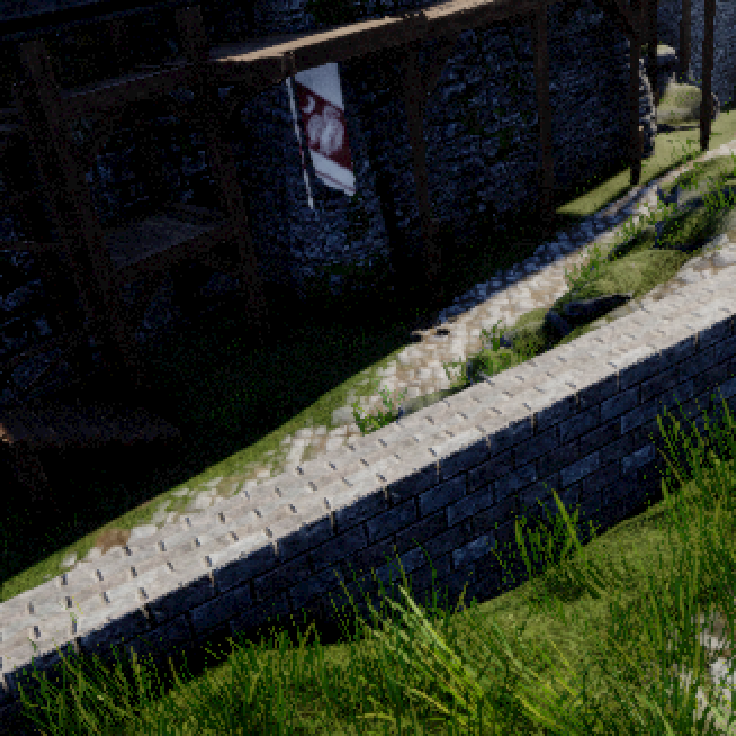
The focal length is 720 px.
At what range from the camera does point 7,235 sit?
1424 centimetres

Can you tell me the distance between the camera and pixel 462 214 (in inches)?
731

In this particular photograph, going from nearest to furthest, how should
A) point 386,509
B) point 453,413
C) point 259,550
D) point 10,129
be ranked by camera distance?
point 259,550 < point 386,509 < point 453,413 < point 10,129

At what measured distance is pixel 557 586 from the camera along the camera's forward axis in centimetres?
436

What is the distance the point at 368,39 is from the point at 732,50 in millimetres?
28649

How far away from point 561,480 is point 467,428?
92 centimetres

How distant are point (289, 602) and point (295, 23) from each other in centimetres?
1467

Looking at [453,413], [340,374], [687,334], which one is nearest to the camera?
[453,413]

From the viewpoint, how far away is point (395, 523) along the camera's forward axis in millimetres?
4571

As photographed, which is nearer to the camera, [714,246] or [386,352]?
[714,246]

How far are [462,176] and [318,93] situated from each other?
643 centimetres

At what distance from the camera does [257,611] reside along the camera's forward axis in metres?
4.27

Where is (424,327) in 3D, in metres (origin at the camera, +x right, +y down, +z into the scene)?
(1.10, -0.90, 15.08)

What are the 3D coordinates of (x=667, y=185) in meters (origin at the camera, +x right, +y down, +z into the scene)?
(6.42, -4.03, 16.07)

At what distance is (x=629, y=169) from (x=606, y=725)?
21072mm

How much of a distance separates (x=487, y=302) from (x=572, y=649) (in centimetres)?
1246

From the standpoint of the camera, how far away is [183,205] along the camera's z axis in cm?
1546

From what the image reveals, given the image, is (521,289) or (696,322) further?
(521,289)

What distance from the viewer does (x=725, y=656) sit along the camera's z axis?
3377 mm

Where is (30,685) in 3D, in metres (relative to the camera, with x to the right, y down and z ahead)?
(-1.72, 1.58, 3.67)

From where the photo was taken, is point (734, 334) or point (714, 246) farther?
point (714, 246)

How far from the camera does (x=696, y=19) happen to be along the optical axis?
31365 mm

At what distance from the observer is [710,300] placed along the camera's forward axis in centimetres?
578
